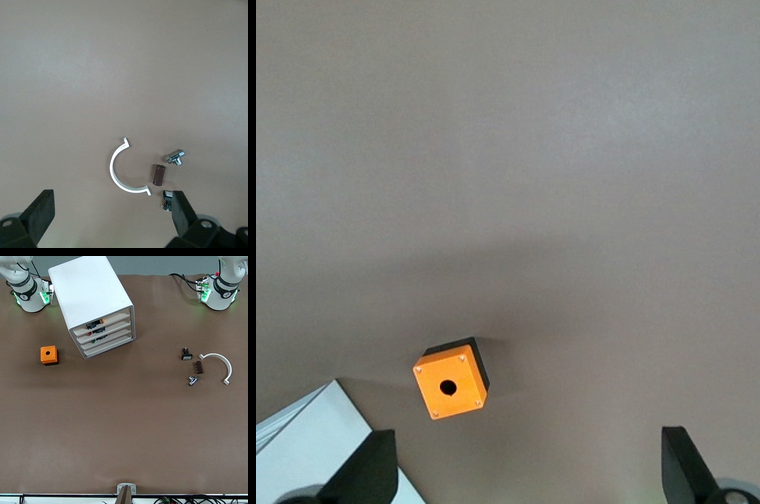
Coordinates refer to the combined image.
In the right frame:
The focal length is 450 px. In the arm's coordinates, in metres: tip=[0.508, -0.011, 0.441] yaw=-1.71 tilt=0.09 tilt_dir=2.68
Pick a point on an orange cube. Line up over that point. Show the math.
Orange cube: at (451, 385)
Spot straight below the gripper: (557, 248)
Gap right in the image: about -0.138 m
Gap up in the image: about -0.170 m
Image right, in the arm's axes = (cos(yaw), sin(yaw)) = (cos(-1.71), sin(-1.71)) = (-0.139, -0.990)
Image up, in the arm's axes = (-sin(yaw), cos(yaw)) = (0.990, -0.139)
Move = gap right * image right + gap up * image up = -0.138 * (-0.139, -0.990) + (-0.170) * (0.990, -0.139) = (-0.149, 0.160) m
Target = tip + move = (0.508, -0.011) + (-0.149, 0.160) = (0.359, 0.149) m
Distance to move = sqrt((-0.149)^2 + 0.160^2) = 0.219 m
Lined up before moving (within 0.02 m)? 0.219 >= 0.02, so no
